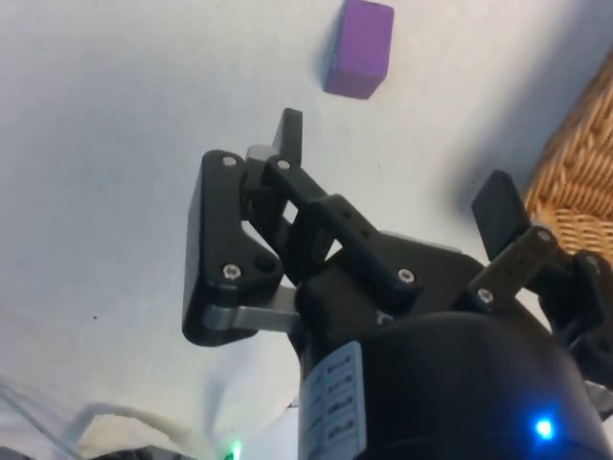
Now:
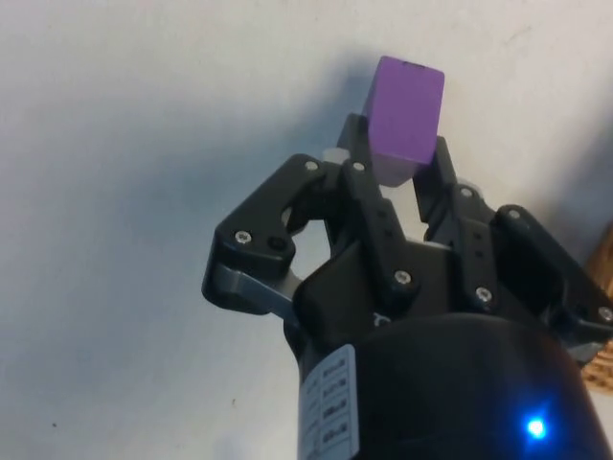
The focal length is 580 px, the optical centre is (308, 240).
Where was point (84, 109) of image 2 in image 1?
[121, 46]
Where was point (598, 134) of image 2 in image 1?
[538, 65]
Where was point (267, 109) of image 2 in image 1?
[269, 45]
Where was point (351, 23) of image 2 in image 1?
out of view
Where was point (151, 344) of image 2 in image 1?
[176, 247]
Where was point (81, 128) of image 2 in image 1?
[119, 63]
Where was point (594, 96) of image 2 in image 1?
[534, 32]
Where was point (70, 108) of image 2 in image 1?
[109, 46]
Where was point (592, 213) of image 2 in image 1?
[536, 131]
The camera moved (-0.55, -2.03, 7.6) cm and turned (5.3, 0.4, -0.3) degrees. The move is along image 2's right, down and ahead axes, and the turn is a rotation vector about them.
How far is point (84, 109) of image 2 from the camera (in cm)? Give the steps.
In image 1: (121, 46)
Lens distortion: small
Corrected for the turn = (121, 46) rotated by (-5.3, -0.4, 0.3) degrees = (122, 103)
Disparity in x = 122 − 84 = 38 px
Pixels from centre = 122 − 308 = -186 px
Depth = (focal length × move right − pixels from centre × move ahead) / disparity = (580 × (-0.55) − (-186) × 7.6) / 38 = (-319 − (-1413.6)) / 38 = 1094.6 / 38 = 28.8 cm
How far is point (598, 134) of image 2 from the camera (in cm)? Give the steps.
In image 1: (538, 65)
Lens distortion: small
Corrected for the turn = (538, 65) rotated by (-5.3, -0.4, 0.3) degrees = (529, 124)
Disparity in x = 529 − 598 = -69 px
Pixels from centre = 529 − 308 = 221 px
Depth = (focal length × move right − pixels from centre × move ahead) / disparity = (580 × (-0.55) − 221 × 7.6) / (-69) = (-319 − 1679.6) / (-69) = -1998.6 / (-69) = 29.0 cm
